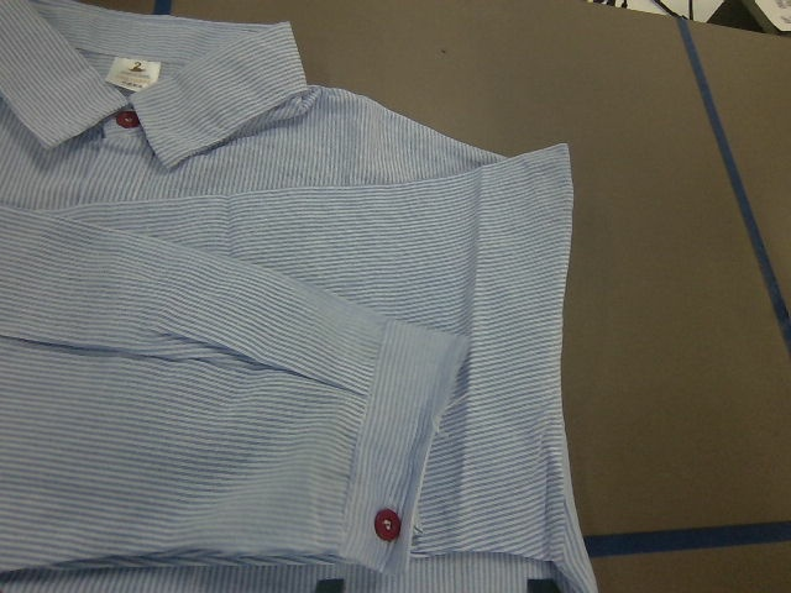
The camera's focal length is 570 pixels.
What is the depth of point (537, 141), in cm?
38.6
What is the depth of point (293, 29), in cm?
37.8
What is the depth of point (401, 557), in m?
0.241
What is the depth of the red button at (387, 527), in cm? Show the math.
True size ≈ 1.3 cm
Opposite edges: (387, 508), (387, 541)
Apparent size = 541 - 508 = 33 px
Depth = focal length * true size / apparent size = 570 * 1.3 / 33 = 22.5 cm
